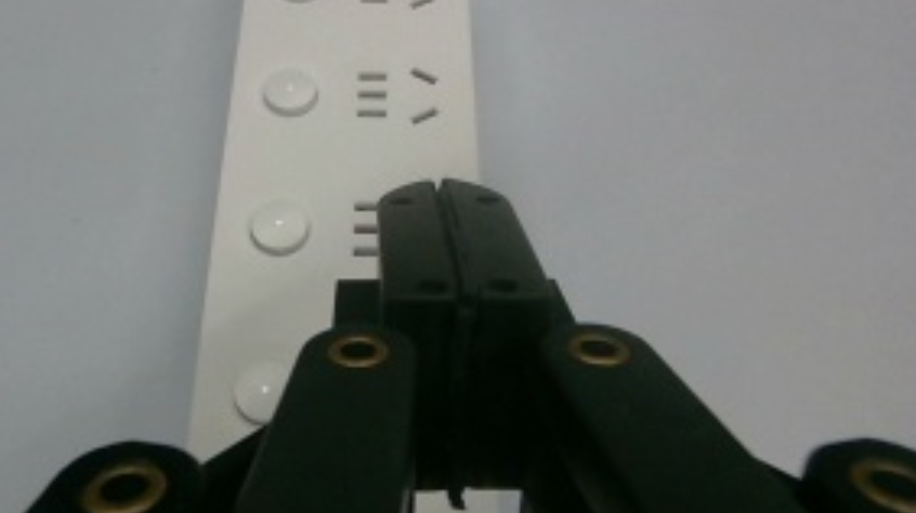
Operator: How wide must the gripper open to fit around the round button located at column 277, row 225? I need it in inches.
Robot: 0.6 inches
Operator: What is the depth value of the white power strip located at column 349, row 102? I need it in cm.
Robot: 19.6 centimeters
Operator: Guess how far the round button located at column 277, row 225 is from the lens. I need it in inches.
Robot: 7.0 inches
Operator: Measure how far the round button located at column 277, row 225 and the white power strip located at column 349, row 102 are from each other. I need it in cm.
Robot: 4.4 centimeters
